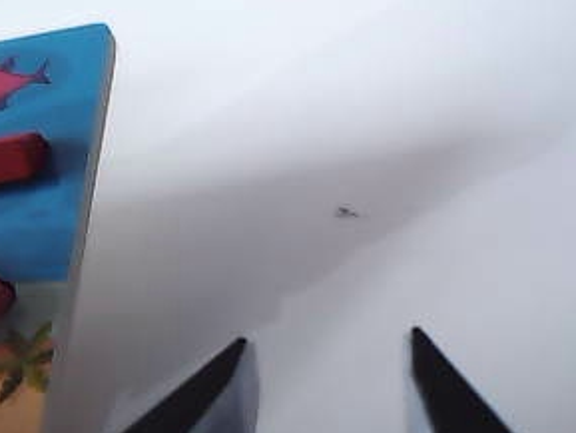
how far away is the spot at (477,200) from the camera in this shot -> That's 0.281 metres.
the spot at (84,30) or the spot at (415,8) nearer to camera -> the spot at (84,30)
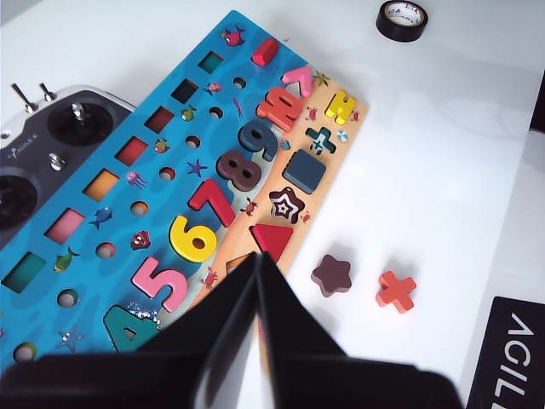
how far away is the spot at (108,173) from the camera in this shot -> That's 0.295 metres.
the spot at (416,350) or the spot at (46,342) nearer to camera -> the spot at (46,342)
